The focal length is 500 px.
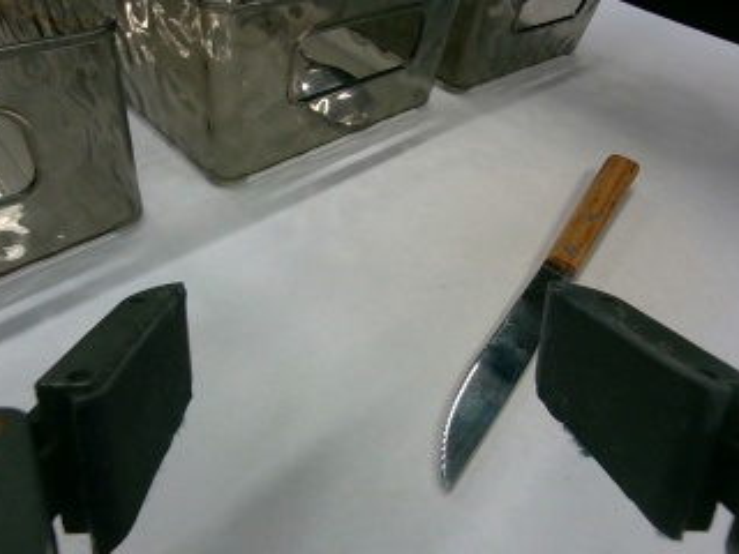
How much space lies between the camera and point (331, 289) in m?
0.19

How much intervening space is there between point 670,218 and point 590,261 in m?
0.07

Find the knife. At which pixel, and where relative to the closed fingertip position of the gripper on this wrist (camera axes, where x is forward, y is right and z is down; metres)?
(594, 213), offset (0.121, 0.100, -0.035)

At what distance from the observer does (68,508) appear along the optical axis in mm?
62

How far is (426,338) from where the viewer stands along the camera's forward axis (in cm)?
18.1

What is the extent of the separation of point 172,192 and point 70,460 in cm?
16.6

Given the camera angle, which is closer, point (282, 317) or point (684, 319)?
point (282, 317)

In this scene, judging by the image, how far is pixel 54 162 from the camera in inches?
5.86

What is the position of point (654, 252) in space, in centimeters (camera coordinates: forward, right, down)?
(24.1, 13.0, -1.1)

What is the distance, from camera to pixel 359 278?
0.637 feet

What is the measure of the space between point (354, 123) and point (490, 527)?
190mm

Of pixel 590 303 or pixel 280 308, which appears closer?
pixel 590 303

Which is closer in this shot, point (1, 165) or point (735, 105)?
point (1, 165)

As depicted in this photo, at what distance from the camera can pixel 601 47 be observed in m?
0.42

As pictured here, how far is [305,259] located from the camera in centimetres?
19.6

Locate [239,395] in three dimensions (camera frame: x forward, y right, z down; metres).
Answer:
(0.152, -0.041, 0.037)

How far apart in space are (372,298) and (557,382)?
99 millimetres

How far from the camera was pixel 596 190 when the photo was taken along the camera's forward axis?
0.25 meters
